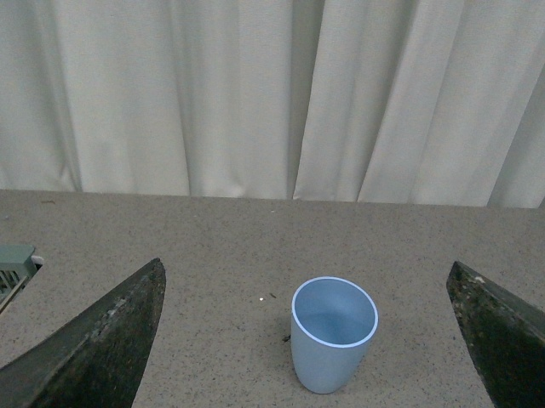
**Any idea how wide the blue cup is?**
About 71 mm.

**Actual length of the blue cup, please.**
About 115 mm.

